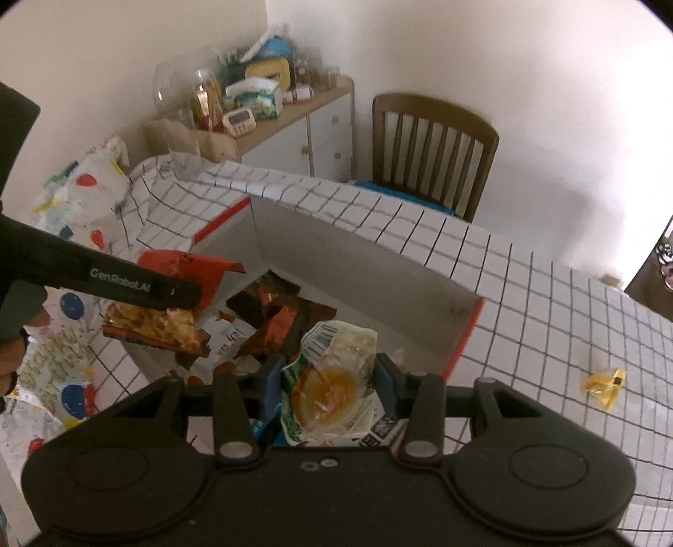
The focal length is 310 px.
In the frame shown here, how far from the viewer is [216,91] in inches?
22.48

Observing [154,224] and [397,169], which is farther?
[397,169]

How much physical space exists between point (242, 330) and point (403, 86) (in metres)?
0.936

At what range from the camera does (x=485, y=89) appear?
0.724 meters

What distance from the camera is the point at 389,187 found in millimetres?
1094

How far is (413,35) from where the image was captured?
70.1 cm

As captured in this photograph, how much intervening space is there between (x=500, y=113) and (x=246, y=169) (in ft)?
2.540

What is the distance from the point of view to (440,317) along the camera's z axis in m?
0.276

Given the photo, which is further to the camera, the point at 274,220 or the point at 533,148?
the point at 533,148

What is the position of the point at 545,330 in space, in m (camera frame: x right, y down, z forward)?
(0.268, 0.054, 0.323)

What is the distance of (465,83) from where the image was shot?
2.441 feet

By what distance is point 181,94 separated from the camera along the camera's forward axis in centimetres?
58.3

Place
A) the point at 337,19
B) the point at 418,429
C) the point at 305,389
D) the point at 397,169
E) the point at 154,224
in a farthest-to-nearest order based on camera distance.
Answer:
1. the point at 397,169
2. the point at 337,19
3. the point at 154,224
4. the point at 305,389
5. the point at 418,429

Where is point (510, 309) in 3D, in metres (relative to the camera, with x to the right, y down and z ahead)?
(0.224, 0.028, 0.346)

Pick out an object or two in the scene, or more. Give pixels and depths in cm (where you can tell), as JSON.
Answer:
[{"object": "small yellow packet", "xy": [604, 381]}, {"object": "sideboard", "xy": [295, 110], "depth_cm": 75.7}]

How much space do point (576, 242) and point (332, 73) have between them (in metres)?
1.059

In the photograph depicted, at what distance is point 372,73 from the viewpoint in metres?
0.859

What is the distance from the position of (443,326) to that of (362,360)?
0.579 ft
